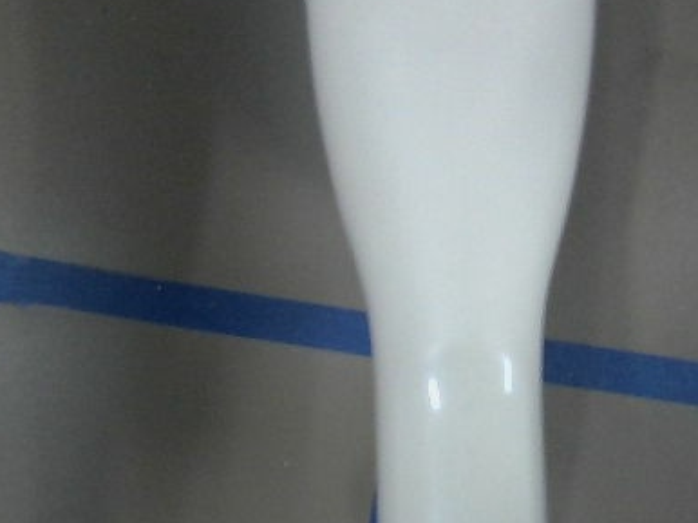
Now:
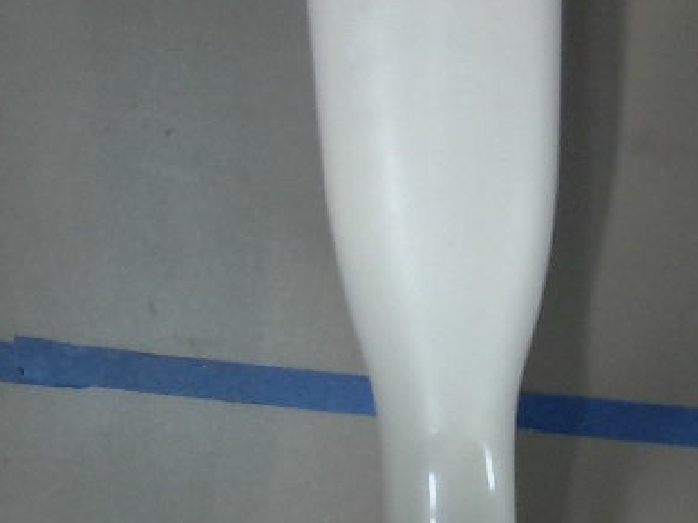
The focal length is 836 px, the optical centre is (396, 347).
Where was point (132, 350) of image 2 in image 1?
[81, 265]
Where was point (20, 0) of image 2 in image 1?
out of view
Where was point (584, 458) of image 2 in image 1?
[571, 410]
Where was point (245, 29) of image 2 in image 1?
out of view
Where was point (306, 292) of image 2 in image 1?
[276, 210]
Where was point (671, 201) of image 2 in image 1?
[684, 131]
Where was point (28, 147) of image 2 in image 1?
out of view
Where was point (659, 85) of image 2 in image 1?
out of view
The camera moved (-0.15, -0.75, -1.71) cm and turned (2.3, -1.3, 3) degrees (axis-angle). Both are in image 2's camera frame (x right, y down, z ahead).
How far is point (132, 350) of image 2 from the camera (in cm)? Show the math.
In image 1: (81, 265)
Lens distortion: small
Corrected for the turn = (81, 265) rotated by (-2.3, 1.3, -3) degrees = (100, 315)
Disparity in y = 315 - 350 = -35 px
Pixels from centre = 315 - 347 = -32 px
Depth = (focal length × move down - pixels from centre × move ahead) / disparity = (836 × (-0.75) - (-32) × (-1.71)) / (-35) = (-627 - 54.72) / (-35) = -681.72 / (-35) = 19.5 cm
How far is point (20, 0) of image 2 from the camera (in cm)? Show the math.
In image 1: out of view, so can't triangulate
Depth ≈ 17.6 cm
